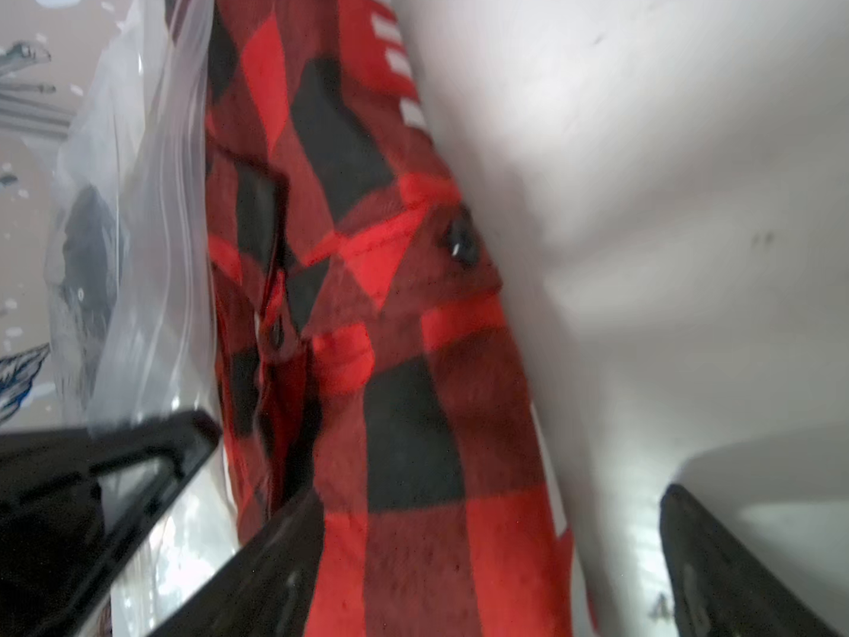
Q1. Sideways and up-down adjustment to point the claw at the plaid shirt seen at x=372, y=376?
A) left by 3 cm, up by 1 cm B) right by 3 cm, up by 1 cm
A1. A)

Q2. How far in front of the end effector tip, along its axis, is the plaid shirt seen at x=372, y=376?
A2. 3 cm.

